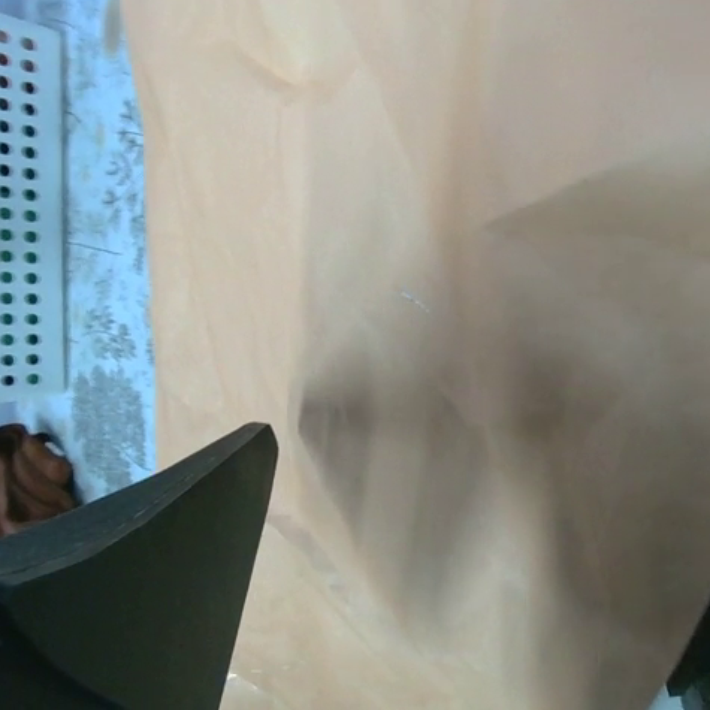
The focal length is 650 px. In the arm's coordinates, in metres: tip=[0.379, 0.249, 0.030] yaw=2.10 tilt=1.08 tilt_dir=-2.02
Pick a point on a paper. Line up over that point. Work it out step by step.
Paper: pixel (514, 198)
Where the gripper would land: (451, 437)
Error right in the picture ~ 0.021 m
Error up in the picture ~ 0.052 m
Picture right, in the arm's axes = (cos(yaw), sin(yaw)) = (cos(2.10), sin(2.10)) = (-0.505, 0.863)
Picture up, in the arm's axes = (-sin(yaw), cos(yaw)) = (-0.863, -0.505)
Move = error right * picture right + error up * picture up = 0.021 * (-0.505, 0.863) + 0.052 * (-0.863, -0.505) = (-0.055, -0.008) m
Goal = tip + move = (0.379, 0.249) + (-0.055, -0.008) = (0.324, 0.241) m
Distance to move = sqrt((-0.055)**2 + (-0.008)**2) = 0.056 m
Lined up already (within 0.02 m)? 0.056 >= 0.02, so no
